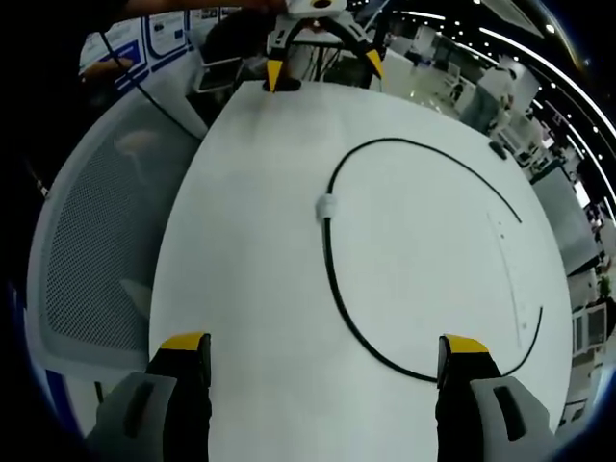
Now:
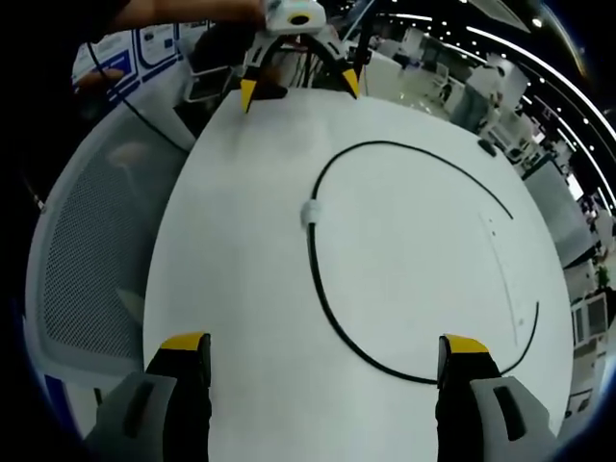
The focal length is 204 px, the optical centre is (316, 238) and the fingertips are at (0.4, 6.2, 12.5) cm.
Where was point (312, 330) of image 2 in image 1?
[320, 328]
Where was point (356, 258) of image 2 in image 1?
[371, 255]
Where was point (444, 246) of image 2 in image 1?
[454, 247]
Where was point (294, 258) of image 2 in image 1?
[306, 254]
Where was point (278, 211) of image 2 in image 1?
[293, 204]
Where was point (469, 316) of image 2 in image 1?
[475, 317]
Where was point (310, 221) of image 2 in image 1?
[326, 216]
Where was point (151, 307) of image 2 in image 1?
[158, 301]
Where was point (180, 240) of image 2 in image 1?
[190, 231]
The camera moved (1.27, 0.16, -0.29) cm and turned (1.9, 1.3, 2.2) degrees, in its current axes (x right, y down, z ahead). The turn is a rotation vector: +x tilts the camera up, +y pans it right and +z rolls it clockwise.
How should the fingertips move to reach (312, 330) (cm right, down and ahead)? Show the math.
Same point in image 1: (320, 328)
Lens distortion: too large to triangulate
Depth by eye ≈ 19.5 cm
Right of the camera ≈ -0.4 cm
Down from the camera ≈ 9.4 cm
From the fingertips = (right, down, depth) - fingertips = (-0.4, 9.4, 19.5) - (0.4, 6.2, 12.5) = (-0.8, 3.2, 7.0) cm
Would the fingertips close on that exact spot? no
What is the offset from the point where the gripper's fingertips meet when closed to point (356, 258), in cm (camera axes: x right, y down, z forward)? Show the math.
Same point in image 1: (371, 255)
Lens distortion: small
With the camera's turn undone = (371, 255) rotated by (-1.9, -1.3, -2.2) degrees = (367, 260)
Disparity in x = 367 - 356 = 11 px
Pixels from centre = 367 - 316 = 51 px
Depth = (focal length × move right - pixels from centre × move ahead) / disparity = (204 × 1.27 - 51 × (-0.29)) / 11 = (259.08 - (-14.79)) / 11 = 273.87 / 11 = 24.9 cm
Right of the camera = (x - centre x) × depth / focal length = (356 - 316) × 24.9 / 204 = 4.9 cm
Down from the camera = (y - centre y) × depth / focal length = (258 - 238) × 24.9 / 204 = 2.4 cm
From the fingertips = (right, down, depth) - fingertips = (4.9, 2.4, 24.9) - (0.4, 6.2, 12.5) = (4.5, -3.8, 12.4) cm
Would the fingertips close on that exact spot? no
